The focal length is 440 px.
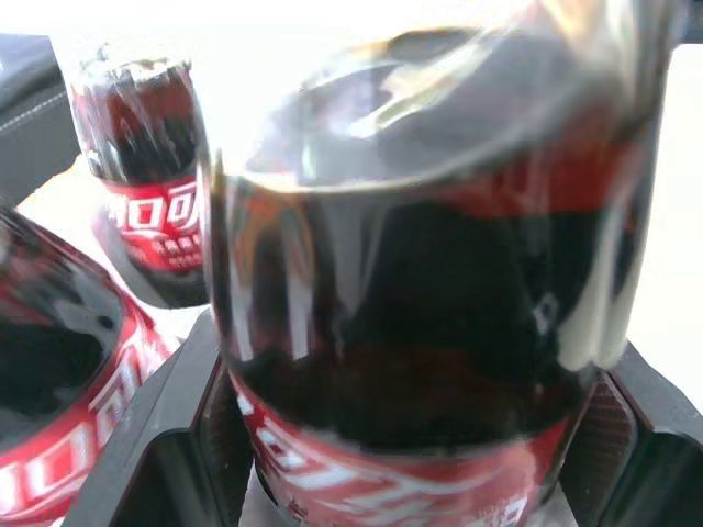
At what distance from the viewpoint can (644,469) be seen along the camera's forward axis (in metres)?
0.061

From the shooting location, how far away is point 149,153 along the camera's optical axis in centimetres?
13.1

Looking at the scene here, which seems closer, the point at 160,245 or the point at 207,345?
the point at 207,345

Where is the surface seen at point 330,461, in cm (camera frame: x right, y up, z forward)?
(-0.3, -2.6, 5.7)

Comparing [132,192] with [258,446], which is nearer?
[258,446]

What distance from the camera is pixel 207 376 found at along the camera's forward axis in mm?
66

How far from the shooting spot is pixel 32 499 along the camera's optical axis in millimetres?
72

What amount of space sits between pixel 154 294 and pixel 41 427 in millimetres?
87

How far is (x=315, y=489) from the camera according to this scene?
0.060 metres

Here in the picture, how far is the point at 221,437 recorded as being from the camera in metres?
0.066

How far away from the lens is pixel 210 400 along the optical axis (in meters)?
0.063

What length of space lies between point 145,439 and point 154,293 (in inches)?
4.09

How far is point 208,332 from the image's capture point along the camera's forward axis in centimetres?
7.4

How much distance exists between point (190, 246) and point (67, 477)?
8.2 cm

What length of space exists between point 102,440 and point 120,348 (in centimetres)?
1.6

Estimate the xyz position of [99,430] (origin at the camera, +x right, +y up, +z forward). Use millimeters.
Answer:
(-44, -29, 75)

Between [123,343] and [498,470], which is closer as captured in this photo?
[498,470]

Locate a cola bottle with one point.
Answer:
(427, 287)
